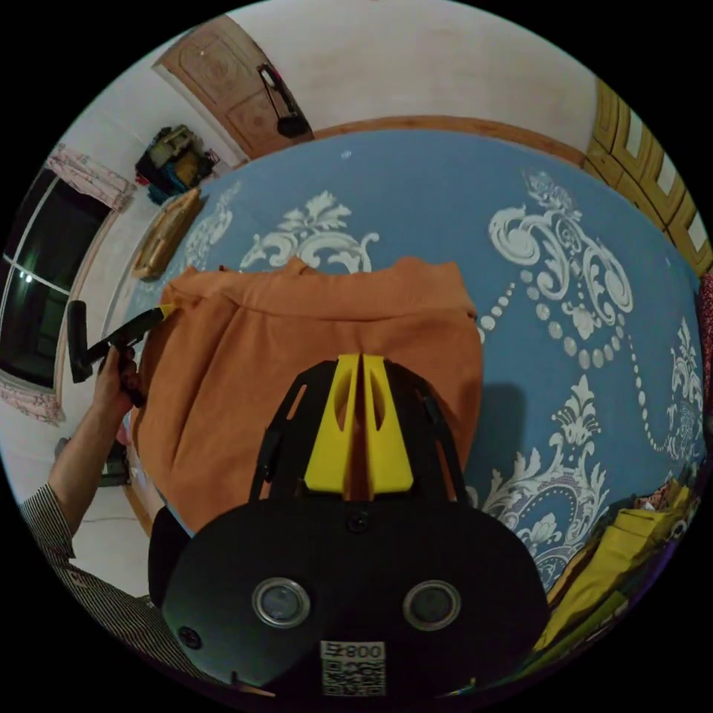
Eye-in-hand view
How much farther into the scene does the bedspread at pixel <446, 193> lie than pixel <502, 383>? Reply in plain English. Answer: Compared with pixel <502, 383>, the bedspread at pixel <446, 193> is farther from the lens by 6.0 centimeters.
